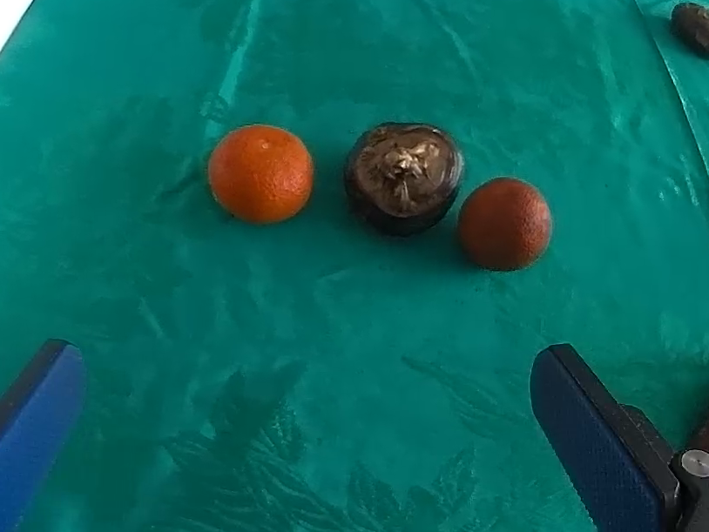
From the camera's viewpoint, would 'go left of the bright orange at (260, 168)' be a good hint for finding the darker orange fruit at (503, 223)? no
Suppose someone pokes the darker orange fruit at (503, 223) so it slides right in the picture; does it go away from the centre or toward the centre of the frame? away from the centre
